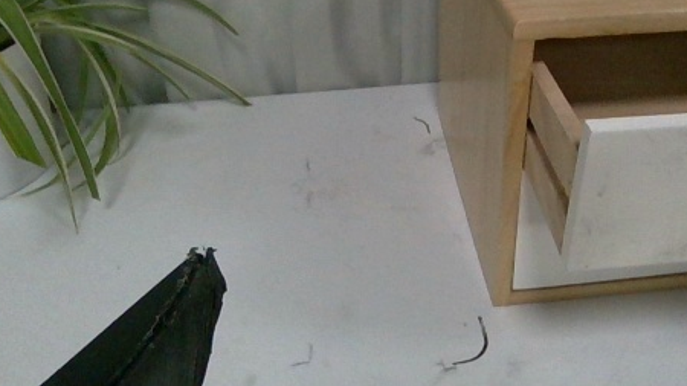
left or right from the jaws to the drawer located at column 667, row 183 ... right
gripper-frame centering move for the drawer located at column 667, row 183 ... right: 4.3in / down: 3.4in
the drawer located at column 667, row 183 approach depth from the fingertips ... 5.2in
